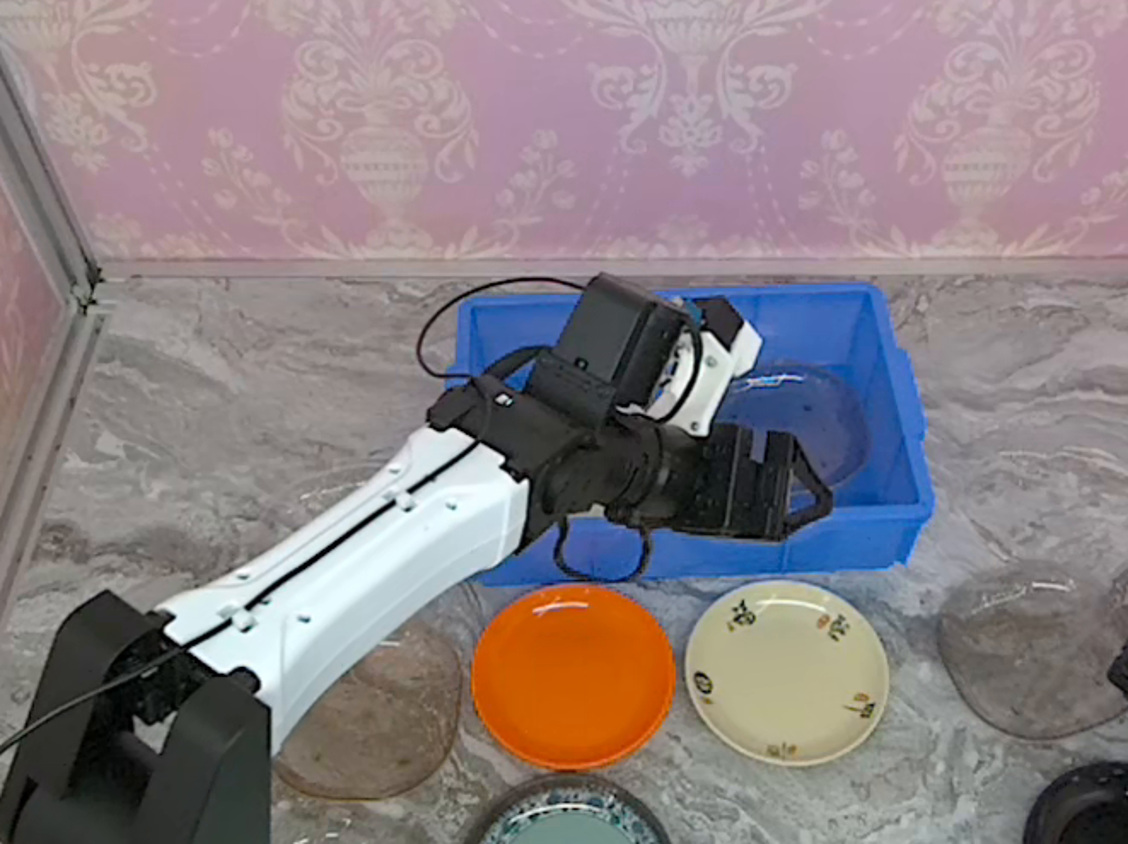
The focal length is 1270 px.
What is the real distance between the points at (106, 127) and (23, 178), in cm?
8.8
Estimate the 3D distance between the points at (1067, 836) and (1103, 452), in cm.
35.8
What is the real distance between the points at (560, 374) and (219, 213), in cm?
67.5
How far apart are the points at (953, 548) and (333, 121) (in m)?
0.656
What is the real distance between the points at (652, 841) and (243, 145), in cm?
71.3
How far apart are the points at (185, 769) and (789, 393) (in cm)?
72.6
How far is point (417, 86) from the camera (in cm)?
111.3
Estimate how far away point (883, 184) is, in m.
1.200
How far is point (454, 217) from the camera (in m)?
1.228
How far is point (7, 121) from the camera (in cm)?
110.6
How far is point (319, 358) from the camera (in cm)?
116.8
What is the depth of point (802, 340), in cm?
113.4
